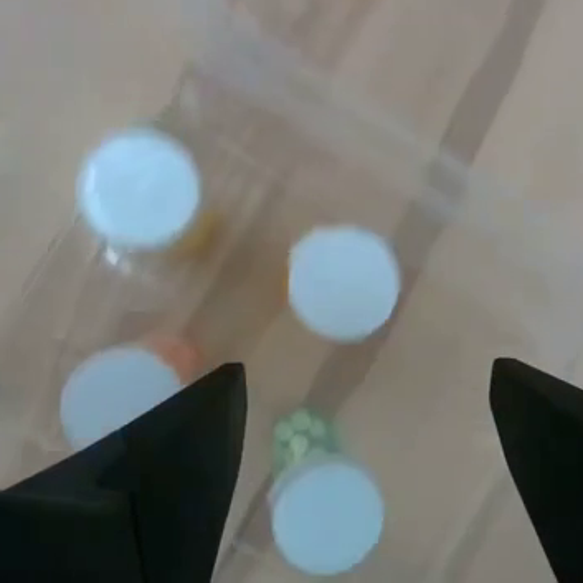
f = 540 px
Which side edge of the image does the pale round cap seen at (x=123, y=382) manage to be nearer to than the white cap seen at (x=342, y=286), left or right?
Left.
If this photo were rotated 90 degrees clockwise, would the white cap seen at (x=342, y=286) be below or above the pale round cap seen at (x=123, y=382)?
Below.
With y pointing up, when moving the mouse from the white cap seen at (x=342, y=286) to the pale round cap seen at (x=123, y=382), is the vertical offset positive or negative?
Negative.
